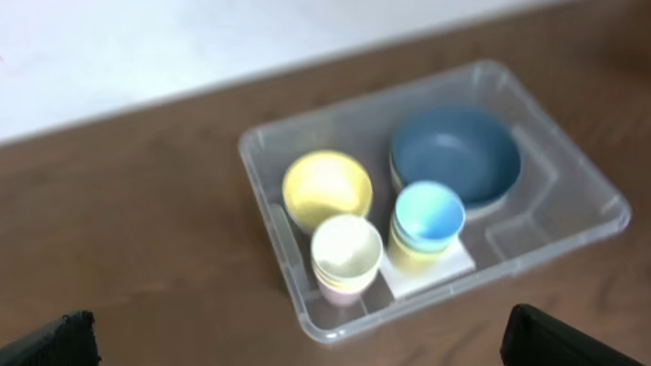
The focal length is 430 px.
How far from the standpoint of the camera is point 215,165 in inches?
27.53

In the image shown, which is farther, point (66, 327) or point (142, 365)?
point (142, 365)

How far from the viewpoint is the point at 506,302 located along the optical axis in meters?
0.583

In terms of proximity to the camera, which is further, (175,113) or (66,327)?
(175,113)

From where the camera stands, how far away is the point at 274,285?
1.927ft

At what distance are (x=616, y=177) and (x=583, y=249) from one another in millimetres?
155

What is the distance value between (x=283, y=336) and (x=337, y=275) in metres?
0.137

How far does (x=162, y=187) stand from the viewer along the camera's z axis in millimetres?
674

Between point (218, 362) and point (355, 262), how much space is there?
22.0 centimetres

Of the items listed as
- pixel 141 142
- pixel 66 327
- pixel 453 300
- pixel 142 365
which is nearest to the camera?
pixel 66 327

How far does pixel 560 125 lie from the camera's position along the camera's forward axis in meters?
0.758

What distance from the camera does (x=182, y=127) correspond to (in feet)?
2.445

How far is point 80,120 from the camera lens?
2.374ft

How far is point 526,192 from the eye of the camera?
64.5cm

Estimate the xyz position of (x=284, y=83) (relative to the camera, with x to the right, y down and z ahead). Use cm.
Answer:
(-8.0, -19.0, 81.1)

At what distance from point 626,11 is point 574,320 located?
72.8cm

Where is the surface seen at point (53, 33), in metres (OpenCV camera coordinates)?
(-0.397, -0.218, 0.586)

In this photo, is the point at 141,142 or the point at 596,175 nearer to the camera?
the point at 596,175

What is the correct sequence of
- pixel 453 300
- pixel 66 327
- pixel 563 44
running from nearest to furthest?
pixel 66 327 < pixel 453 300 < pixel 563 44

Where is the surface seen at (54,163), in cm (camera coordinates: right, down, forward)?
(-46.7, -3.3, 69.5)

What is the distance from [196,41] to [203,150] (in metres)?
0.180

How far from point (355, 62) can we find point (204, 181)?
0.383 meters

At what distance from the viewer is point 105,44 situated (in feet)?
2.058
